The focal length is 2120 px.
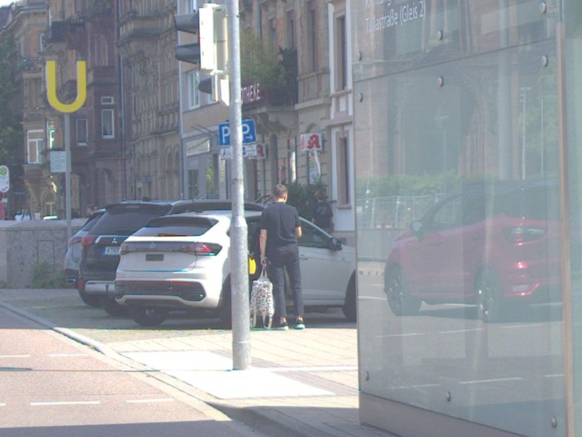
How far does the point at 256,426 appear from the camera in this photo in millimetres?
14230

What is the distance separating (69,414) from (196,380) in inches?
115

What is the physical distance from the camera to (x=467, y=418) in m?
11.4

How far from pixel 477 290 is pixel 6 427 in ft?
14.2

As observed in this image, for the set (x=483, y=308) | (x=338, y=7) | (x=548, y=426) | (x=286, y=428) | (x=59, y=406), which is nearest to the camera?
(x=548, y=426)

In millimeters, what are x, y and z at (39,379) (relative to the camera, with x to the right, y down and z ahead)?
(-2175, 1382, 18287)

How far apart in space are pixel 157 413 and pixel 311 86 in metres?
51.4

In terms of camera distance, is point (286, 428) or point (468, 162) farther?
point (286, 428)

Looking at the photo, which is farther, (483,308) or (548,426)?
(483,308)

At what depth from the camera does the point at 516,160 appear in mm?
10484

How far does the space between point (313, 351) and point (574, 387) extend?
1225 cm

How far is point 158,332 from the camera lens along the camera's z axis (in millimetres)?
25635

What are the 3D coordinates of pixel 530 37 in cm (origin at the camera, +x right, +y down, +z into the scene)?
(115, -86, 1020)

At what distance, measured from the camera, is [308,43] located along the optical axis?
68218mm

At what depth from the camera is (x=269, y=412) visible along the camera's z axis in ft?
46.8

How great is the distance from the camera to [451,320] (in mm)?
11474

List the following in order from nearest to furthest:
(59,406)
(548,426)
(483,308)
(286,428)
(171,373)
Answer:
(548,426), (483,308), (286,428), (59,406), (171,373)

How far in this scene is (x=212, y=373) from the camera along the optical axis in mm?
18812

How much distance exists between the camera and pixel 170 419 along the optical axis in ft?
48.3

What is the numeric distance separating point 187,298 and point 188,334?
1014 millimetres

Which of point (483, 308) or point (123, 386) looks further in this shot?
point (123, 386)

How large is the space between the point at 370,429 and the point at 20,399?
13.9 feet

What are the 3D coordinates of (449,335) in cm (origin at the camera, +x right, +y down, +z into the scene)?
(87, 63, 1156)
